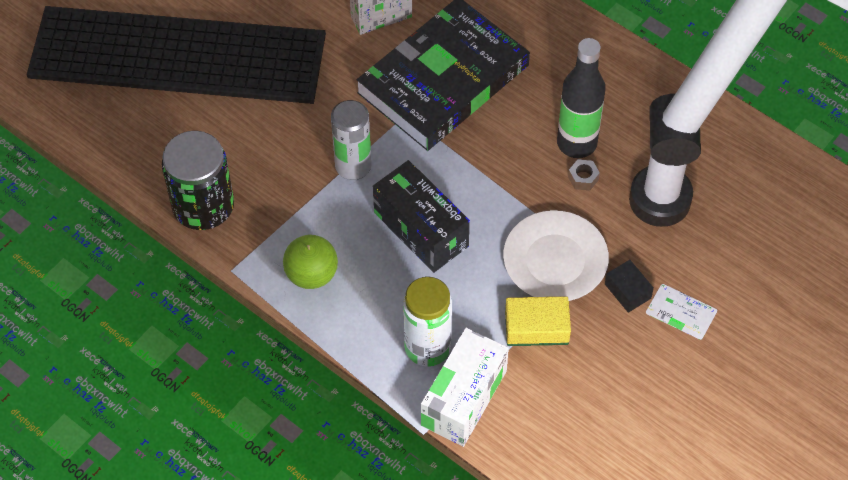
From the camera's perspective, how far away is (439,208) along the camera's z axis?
96.64 inches

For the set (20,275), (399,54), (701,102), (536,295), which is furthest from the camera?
(20,275)

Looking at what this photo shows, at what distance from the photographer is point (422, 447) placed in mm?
3182

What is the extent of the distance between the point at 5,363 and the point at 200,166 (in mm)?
1020

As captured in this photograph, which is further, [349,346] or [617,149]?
[617,149]

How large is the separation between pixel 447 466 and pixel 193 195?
0.932 metres

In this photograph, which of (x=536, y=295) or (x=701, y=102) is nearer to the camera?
(x=701, y=102)

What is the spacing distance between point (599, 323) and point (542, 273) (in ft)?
0.355

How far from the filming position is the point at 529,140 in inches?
102.49

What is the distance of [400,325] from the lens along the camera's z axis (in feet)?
8.032

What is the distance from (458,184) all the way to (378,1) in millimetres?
313

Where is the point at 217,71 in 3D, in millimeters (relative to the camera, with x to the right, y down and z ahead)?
(-309, -252, 2647)

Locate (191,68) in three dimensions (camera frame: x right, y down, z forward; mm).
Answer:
(-348, -257, 2650)

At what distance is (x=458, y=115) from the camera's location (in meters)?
2.593

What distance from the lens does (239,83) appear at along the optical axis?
263.6 centimetres

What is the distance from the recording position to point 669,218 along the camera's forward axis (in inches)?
98.64

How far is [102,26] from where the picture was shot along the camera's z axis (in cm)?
269.0
